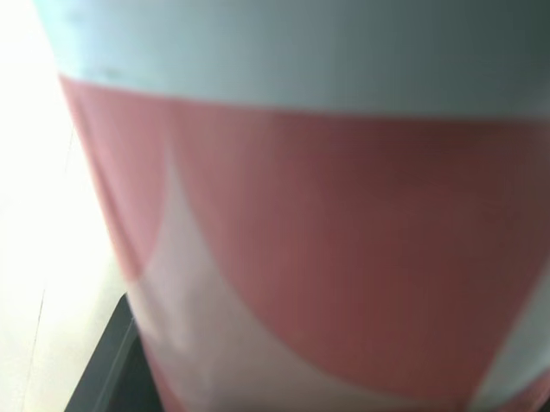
- depth at the surface at (344, 186): 0.088m
- the surface at (119, 186) depth from viewpoint: 0.123m
- the surface at (252, 324) z distance from camera: 0.080m
- nearer item, the surface at (536, 62) vs the surface at (79, 283): the surface at (536, 62)
- distance from camera to the surface at (259, 107): 0.096m
- distance from the surface at (252, 324) to the surface at (259, 107): 0.058m
- camera-to-surface at (54, 333) distance: 0.167m
- the surface at (79, 283) ↔ the surface at (344, 186) distance: 0.145m
